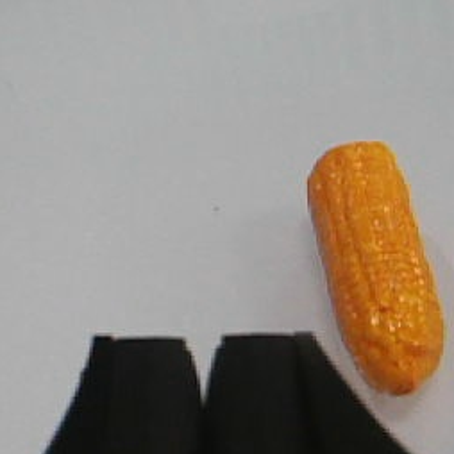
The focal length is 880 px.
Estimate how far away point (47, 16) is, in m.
0.776
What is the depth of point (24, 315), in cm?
41.6
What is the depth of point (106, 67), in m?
0.654
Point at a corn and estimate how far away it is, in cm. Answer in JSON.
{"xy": [381, 283], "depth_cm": 32.1}
